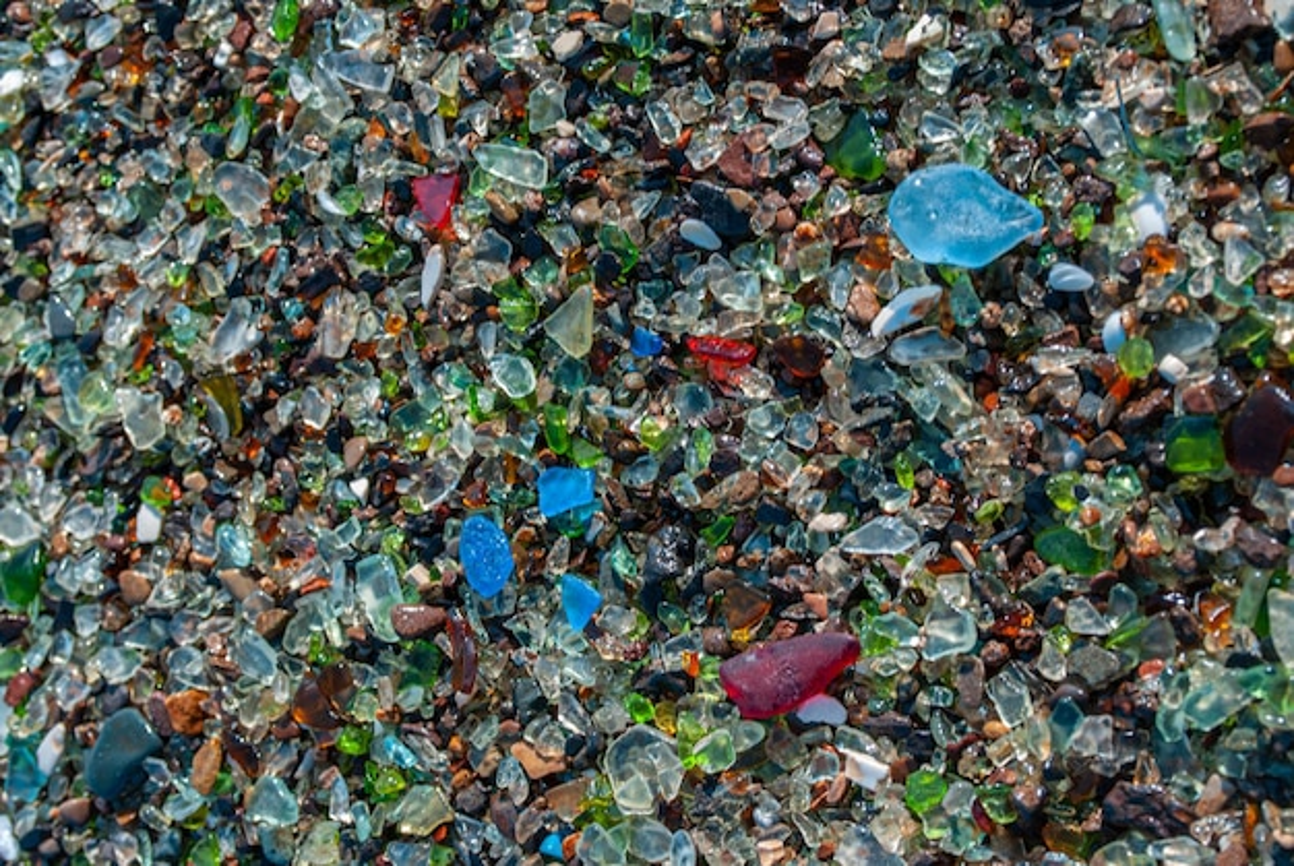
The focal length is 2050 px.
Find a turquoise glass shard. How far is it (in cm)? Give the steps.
Position in the image: (960, 215)
Edges: (889, 207), (1040, 226)
Size in pixels = √((1040 - 889)² + (226 - 207)²) = 152 px
Real size ≈ 2.4 cm
Depth = focal length × real size / size in pixels = 2050 × 2.4 / 152 = 32.4 cm
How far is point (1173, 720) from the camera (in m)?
0.304
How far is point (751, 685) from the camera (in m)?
0.317
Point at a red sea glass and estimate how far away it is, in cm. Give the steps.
Position in the image: (786, 672)
Edges: (728, 695), (856, 645)
Size in pixels = √((856 - 728)² + (695 - 645)²) = 137 px
Real size ≈ 2.1 cm
Depth = focal length × real size / size in pixels = 2050 × 2.1 / 137 = 31.4 cm
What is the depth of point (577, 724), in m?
0.329
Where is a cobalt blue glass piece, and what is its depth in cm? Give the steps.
Position in the image: (484, 554)
Edges: (476, 515), (493, 596)
Size in pixels = √((493 - 476)² + (596 - 515)²) = 83 px
Real size ≈ 1.3 cm
Depth = focal length × real size / size in pixels = 2050 × 1.3 / 83 = 32.1 cm
